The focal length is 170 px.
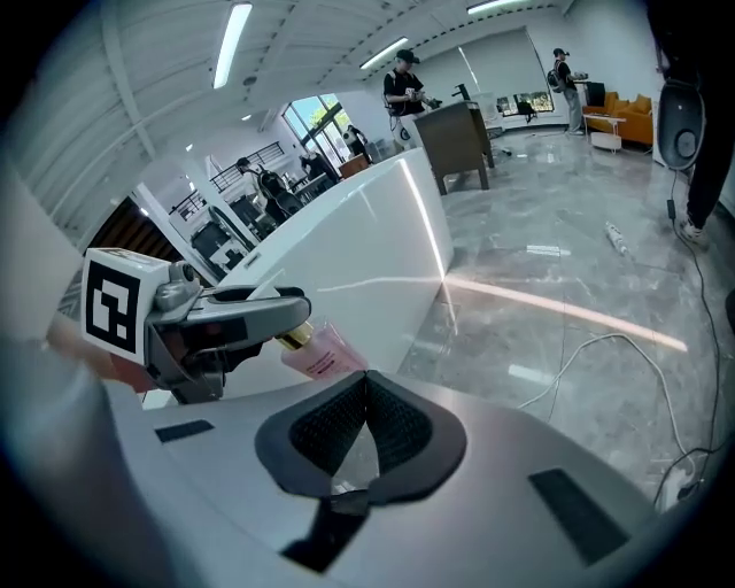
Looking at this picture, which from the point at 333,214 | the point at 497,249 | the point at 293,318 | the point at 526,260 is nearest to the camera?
the point at 293,318

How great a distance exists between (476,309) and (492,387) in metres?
0.301

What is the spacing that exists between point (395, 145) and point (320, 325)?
18.965 ft

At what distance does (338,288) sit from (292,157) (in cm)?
772.1

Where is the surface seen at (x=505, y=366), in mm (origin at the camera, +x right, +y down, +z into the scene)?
(429, 245, 430)

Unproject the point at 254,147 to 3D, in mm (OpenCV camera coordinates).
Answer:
(-4176, -5172, 4615)

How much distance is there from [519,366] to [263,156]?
8.048 metres

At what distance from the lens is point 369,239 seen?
423 mm

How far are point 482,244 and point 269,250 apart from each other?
1118 millimetres

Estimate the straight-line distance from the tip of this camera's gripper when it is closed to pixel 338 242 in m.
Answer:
0.300

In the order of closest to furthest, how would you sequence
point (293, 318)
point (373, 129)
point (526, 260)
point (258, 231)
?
point (293, 318) < point (526, 260) < point (258, 231) < point (373, 129)

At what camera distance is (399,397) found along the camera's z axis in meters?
0.074

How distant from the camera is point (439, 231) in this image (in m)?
0.717

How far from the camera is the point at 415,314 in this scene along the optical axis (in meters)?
0.643

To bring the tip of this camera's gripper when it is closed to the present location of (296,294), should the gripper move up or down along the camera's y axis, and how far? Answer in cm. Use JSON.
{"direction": "up", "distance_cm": 4.6}

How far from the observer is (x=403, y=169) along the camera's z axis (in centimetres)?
49.2

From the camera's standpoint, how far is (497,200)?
1032 millimetres

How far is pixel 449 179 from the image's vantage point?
1.749 metres

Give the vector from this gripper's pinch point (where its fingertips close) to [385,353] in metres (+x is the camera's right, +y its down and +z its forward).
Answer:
(0.062, 0.155, 0.429)

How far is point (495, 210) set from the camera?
96.4 centimetres

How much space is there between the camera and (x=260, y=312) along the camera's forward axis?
115mm

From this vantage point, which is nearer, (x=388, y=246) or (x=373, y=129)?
(x=388, y=246)

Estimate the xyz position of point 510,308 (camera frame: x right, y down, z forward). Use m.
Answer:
(0.532, 0.075, 0.540)

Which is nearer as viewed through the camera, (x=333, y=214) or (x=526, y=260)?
(x=333, y=214)

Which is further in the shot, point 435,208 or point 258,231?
point 258,231

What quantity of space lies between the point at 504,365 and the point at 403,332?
0.354 metres

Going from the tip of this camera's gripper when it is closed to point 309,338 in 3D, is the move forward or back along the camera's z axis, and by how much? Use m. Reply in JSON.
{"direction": "forward", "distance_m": 0.040}
